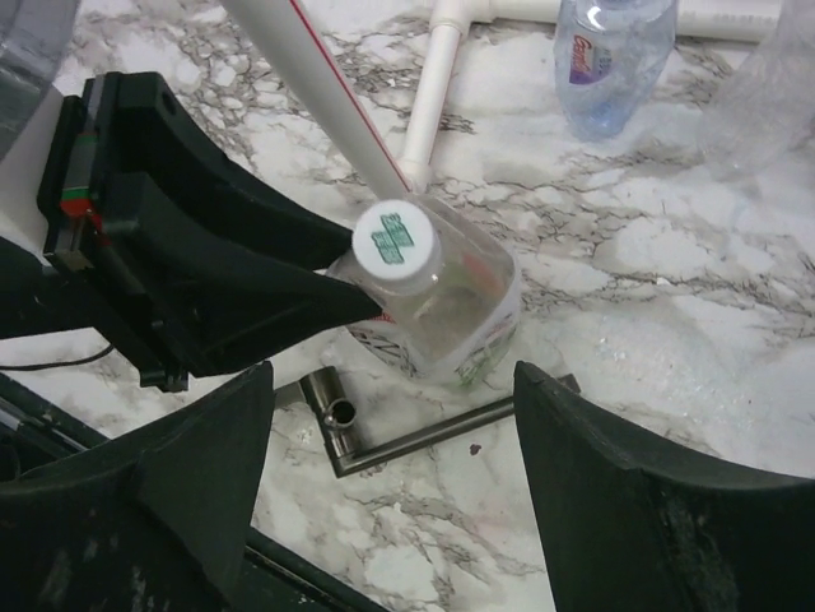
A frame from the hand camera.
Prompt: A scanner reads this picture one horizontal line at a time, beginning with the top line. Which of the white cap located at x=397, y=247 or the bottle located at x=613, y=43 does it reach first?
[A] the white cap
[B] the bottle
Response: B

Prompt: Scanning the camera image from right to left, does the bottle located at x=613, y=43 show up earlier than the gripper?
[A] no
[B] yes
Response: B

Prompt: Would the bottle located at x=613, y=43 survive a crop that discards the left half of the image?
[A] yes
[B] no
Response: A

